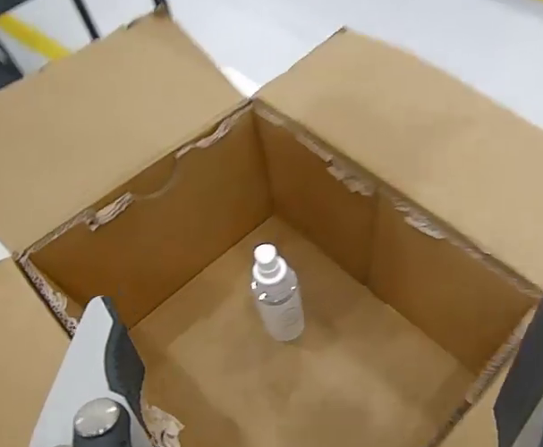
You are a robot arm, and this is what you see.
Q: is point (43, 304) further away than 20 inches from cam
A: no
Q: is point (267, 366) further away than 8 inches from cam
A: yes
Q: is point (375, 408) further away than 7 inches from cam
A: yes
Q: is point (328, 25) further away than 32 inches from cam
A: yes
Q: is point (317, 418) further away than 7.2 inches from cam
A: yes
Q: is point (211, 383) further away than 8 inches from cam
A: yes
